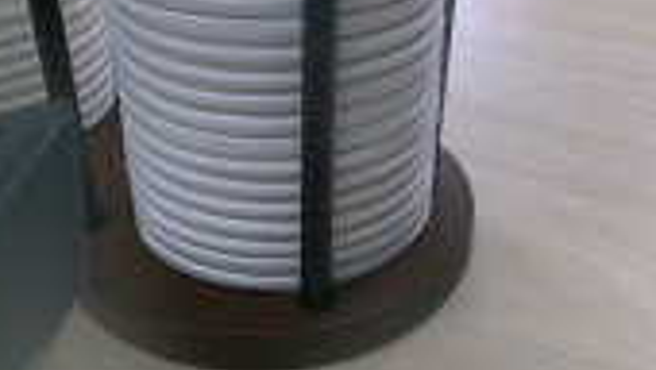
Input: Which of the point at <333, 109> and the point at <171, 271> is at the greater distance from the camera? Answer in a sentence.
Output: It's the point at <171, 271>.
Input: What is the depth value of the point at <503, 1>? A rough figure will do. Tell me briefly.
Output: Around 37 cm.
Input: Would the point at <387, 59> be more than 20 cm from the camera in this shot? Reply YES or NO.
Output: NO.
